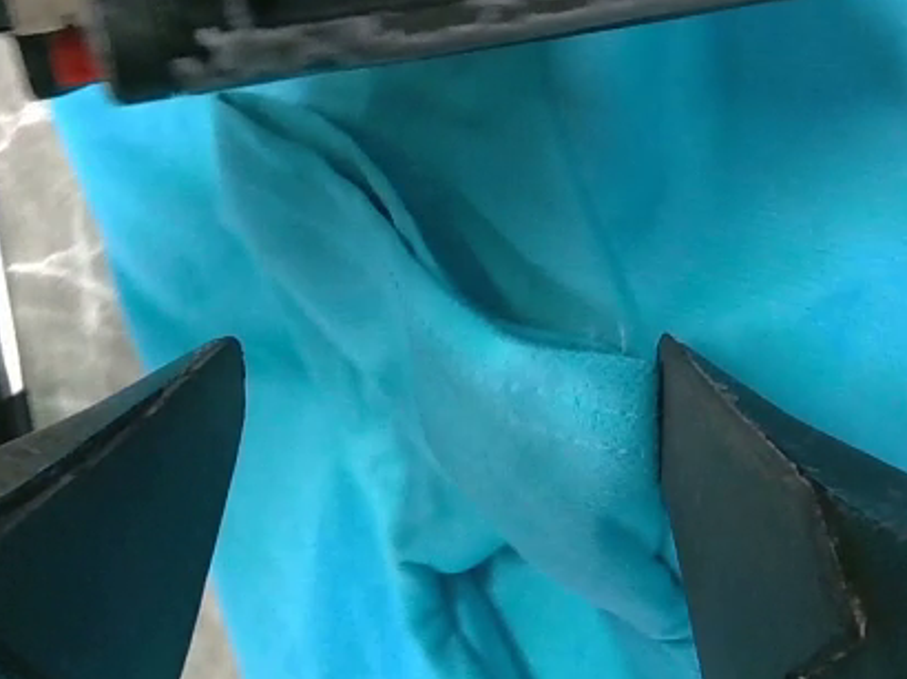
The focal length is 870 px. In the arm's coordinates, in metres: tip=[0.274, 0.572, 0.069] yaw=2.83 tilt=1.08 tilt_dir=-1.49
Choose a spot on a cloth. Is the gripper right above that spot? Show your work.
Cloth: pixel (859, 189)
Where the gripper would land: (486, 355)
Gap right in the image ≈ 0.059 m
Gap up in the image ≈ 0.029 m
Image right, in the arm's axes = (cos(yaw), sin(yaw)) = (cos(2.83), sin(2.83)) = (-0.952, 0.307)
Image up, in the arm's axes = (-sin(yaw), cos(yaw)) = (-0.307, -0.952)
Move = gap right × image right + gap up × image up = 0.059 × (-0.952, 0.307) + 0.029 × (-0.307, -0.952) = (-0.065, -0.009) m
New position = tip + move = (0.274, 0.572) + (-0.065, -0.009) = (0.209, 0.563) m
Distance to move = √((-0.065)² + (-0.009)²) = 0.066 m
Lined up (within 0.02 m)? 0.066 ≥ 0.02, so no
